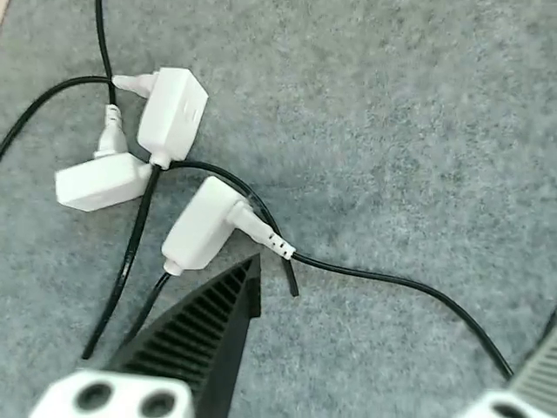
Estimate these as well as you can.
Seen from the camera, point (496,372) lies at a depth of 18 cm.
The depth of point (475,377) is 18 cm.
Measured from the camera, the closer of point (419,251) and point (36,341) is point (419,251).
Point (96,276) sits 24 cm from the camera.
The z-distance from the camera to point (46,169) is 27 cm.
